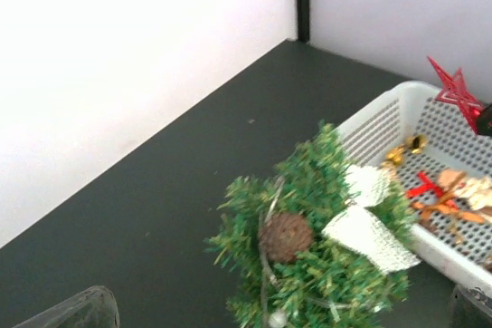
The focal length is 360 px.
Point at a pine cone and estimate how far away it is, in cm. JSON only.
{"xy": [288, 234], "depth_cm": 25.8}
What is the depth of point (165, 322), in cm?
48.3
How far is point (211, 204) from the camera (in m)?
0.608
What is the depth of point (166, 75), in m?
0.696
